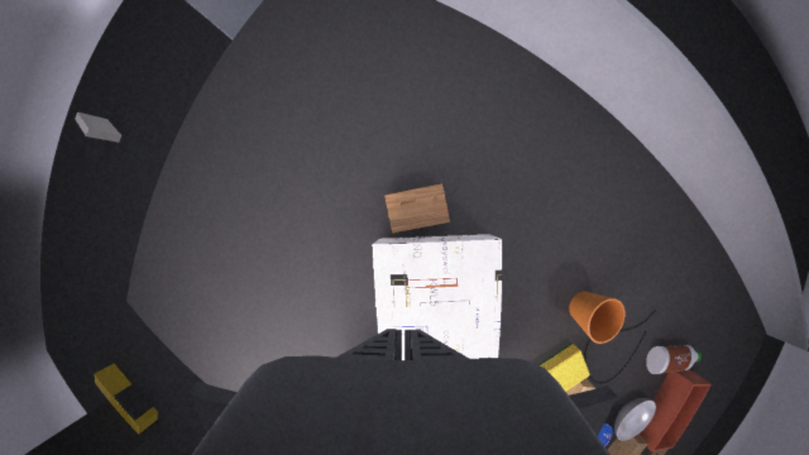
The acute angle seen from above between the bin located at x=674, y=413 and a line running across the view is 73 deg.
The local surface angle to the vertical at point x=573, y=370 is 90 deg.
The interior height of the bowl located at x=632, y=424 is 4cm.
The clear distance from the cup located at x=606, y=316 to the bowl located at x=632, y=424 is 28cm.
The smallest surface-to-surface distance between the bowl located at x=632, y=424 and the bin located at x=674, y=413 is 3cm.
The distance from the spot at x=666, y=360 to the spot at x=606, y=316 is 24cm.
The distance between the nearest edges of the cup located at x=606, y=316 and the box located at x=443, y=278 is 15cm.
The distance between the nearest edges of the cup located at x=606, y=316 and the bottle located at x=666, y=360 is 22cm.
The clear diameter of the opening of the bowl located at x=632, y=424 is 12cm.
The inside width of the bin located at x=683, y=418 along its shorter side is 10cm.
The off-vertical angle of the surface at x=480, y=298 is 90 deg.
